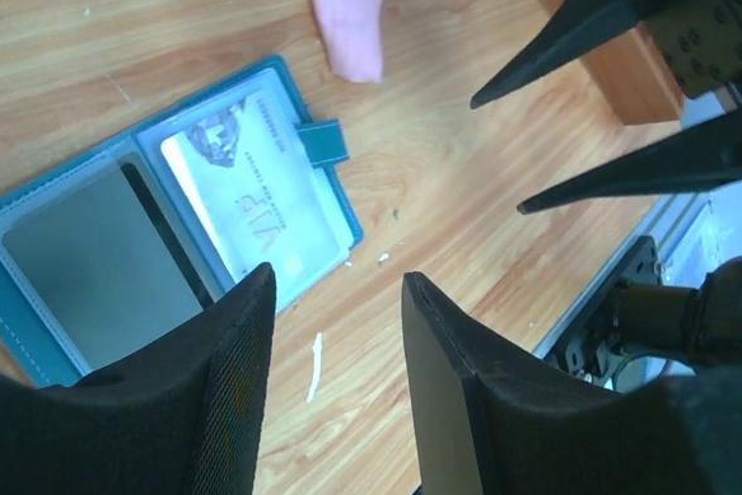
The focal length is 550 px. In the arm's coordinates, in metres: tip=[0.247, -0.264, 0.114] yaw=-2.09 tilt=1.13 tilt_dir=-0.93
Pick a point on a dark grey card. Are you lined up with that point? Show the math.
Dark grey card: at (99, 264)
Going straight down, the gripper lands at: (190, 273)
Gap right in the image: about -0.036 m
Gap up in the image: about 0.003 m
Image right, in the arm's axes = (cos(yaw), sin(yaw)) = (cos(-2.09), sin(-2.09)) = (-0.496, -0.868)
Image up, in the arm's axes = (-sin(yaw), cos(yaw)) = (0.868, -0.496)
Move = gap right * image right + gap up * image up = -0.036 * (-0.496, -0.868) + 0.003 * (0.868, -0.496) = (0.020, 0.030) m
Goal = tip + move = (0.247, -0.264) + (0.020, 0.030) = (0.267, -0.234) m
Length of the move = sqrt(0.020^2 + 0.030^2) = 0.036 m
Lined up (within 0.02 m)? 0.036 >= 0.02, so no
